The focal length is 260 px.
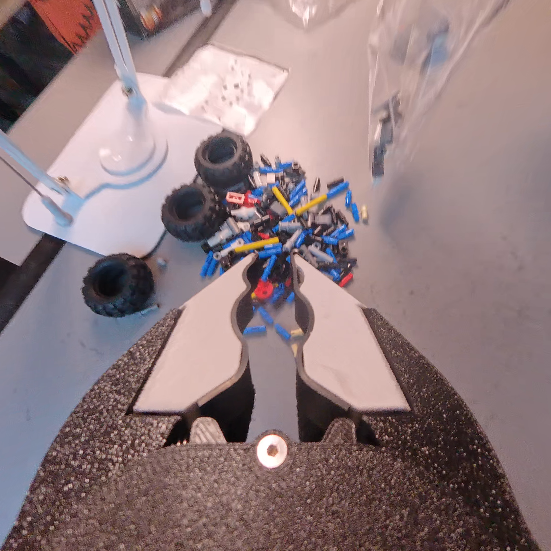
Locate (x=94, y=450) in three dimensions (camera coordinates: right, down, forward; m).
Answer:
(-0.038, 0.038, 0.055)

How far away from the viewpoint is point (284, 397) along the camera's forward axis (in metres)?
0.192

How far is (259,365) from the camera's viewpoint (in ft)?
0.666

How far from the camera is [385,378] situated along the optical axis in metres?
0.070

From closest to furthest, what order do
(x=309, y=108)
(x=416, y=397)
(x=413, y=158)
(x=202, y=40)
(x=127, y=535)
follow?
(x=127, y=535) → (x=416, y=397) → (x=413, y=158) → (x=309, y=108) → (x=202, y=40)

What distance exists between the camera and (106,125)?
315mm

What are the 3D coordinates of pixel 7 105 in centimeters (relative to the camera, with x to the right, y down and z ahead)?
(-141.6, -89.0, 145.4)

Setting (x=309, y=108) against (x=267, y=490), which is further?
(x=309, y=108)

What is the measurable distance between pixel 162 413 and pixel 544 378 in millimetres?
243

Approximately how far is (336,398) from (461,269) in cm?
19.9

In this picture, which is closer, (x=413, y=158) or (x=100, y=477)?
(x=100, y=477)

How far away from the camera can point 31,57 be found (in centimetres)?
160.0

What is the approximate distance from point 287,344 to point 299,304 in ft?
0.357

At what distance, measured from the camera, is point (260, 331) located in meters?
0.212

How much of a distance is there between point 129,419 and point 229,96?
34.1 centimetres

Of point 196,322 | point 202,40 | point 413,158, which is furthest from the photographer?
point 202,40

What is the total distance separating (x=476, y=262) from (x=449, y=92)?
18.6cm

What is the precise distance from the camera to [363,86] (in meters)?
0.290

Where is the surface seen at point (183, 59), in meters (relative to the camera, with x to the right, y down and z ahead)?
(-0.117, -0.271, 0.347)

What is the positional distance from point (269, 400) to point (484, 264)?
200 millimetres

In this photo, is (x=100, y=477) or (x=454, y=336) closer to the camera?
(x=100, y=477)

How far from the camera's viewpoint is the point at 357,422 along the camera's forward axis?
0.061 m

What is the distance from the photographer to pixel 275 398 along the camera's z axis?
193mm
